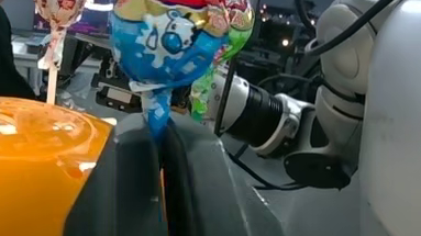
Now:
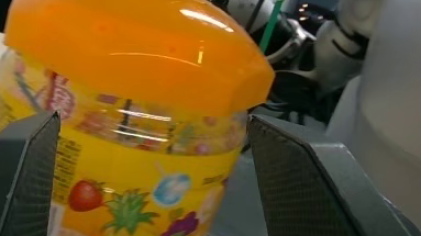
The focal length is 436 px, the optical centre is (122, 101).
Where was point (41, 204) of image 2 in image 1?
on the gripper
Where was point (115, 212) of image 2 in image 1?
out of view
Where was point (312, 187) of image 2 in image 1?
on the gripper
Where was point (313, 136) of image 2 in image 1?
on the gripper
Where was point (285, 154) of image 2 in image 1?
on the gripper
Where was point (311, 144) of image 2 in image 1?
on the gripper
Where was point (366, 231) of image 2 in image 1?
on the gripper
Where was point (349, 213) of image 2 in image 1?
on the gripper
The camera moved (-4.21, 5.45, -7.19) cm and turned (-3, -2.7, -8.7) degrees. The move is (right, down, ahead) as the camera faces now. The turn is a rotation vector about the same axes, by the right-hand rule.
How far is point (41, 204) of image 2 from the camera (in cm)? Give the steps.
Match in image 1: it moves with the camera, so can't triangulate
Depth by eye: about 8.2 cm
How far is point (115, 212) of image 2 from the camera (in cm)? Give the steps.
Match in image 1: out of view, so can't triangulate
Depth by eye: about 18.9 cm
